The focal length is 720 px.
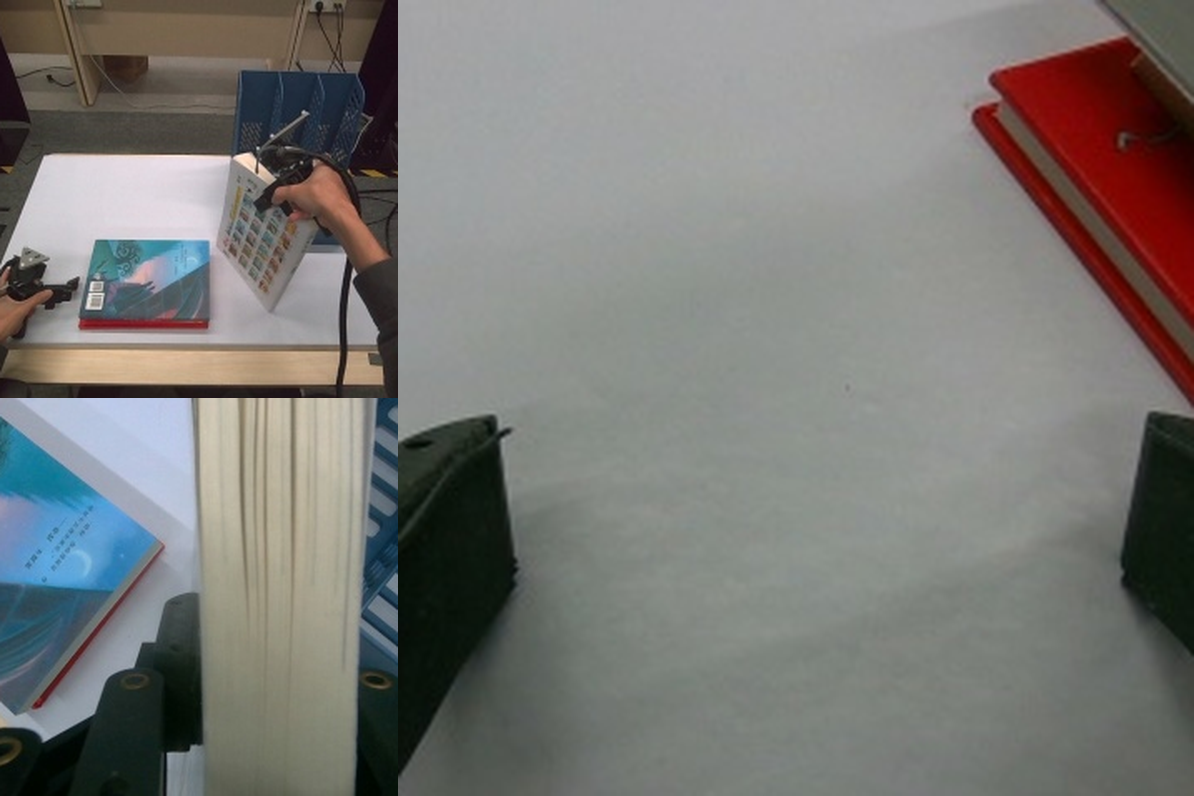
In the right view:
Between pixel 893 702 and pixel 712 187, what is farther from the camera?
pixel 712 187

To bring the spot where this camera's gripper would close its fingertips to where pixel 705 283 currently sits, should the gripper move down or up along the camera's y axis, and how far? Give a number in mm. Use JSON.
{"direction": "up", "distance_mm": 26}

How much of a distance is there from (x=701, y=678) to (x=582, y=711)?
0.015 metres

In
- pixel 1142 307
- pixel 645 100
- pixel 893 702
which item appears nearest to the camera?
pixel 893 702

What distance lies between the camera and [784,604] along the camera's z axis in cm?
9.7

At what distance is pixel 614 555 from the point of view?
9.9 cm

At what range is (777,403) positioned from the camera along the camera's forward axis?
0.363 ft

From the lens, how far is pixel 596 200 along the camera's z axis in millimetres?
128

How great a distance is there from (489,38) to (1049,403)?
13.4cm

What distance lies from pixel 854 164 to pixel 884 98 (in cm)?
2.0

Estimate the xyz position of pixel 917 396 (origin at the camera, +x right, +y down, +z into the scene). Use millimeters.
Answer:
(19, 0, 112)

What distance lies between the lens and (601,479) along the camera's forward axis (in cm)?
10.3

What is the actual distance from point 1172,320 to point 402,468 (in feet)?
0.356

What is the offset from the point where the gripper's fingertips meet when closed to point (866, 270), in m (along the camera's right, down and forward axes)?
(0.007, -0.028, 0.010)

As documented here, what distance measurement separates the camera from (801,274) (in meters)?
0.122

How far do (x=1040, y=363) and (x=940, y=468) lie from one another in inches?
1.00

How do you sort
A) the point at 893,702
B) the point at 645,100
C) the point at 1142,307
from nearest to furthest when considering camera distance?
the point at 893,702
the point at 1142,307
the point at 645,100

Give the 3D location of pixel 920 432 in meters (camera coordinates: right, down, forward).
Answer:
(0.019, 0.005, 0.109)

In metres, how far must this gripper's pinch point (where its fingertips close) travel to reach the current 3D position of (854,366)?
0.012

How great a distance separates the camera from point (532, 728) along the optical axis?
88mm

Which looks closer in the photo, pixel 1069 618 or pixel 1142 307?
pixel 1069 618

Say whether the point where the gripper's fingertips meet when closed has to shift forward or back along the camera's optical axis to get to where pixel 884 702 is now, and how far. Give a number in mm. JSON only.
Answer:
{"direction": "back", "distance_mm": 21}

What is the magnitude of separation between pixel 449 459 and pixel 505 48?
11.0cm

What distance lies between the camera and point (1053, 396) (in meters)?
0.113

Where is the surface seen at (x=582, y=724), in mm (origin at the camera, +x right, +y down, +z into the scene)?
(-27, 41, 88)

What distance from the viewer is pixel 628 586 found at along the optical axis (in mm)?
97

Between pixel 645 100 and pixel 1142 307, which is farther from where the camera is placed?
pixel 645 100
